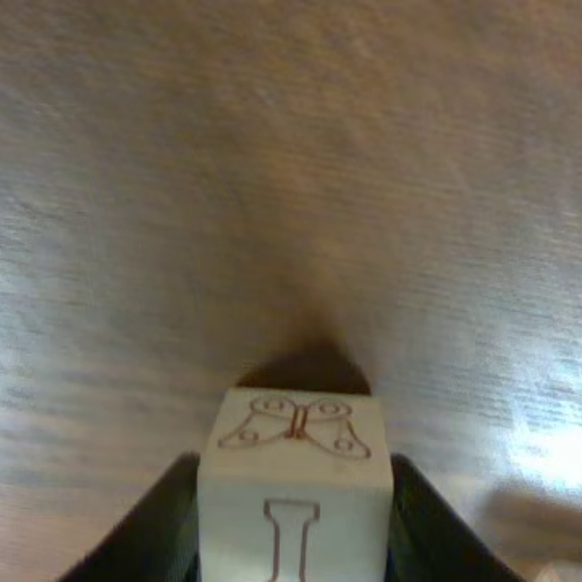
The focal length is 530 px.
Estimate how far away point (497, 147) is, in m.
0.089
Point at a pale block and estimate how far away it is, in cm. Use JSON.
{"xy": [296, 459], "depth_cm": 8.3}
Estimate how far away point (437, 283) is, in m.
0.099
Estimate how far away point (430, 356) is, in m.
0.105
